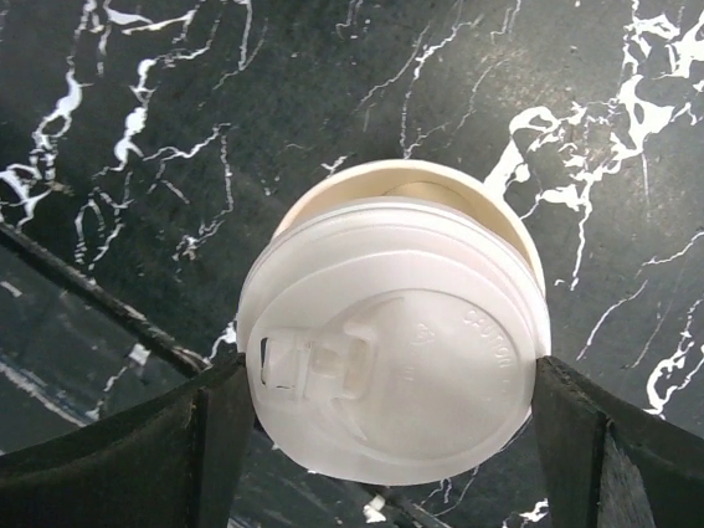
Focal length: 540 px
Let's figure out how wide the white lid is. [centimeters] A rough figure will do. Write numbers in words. eight centimetres
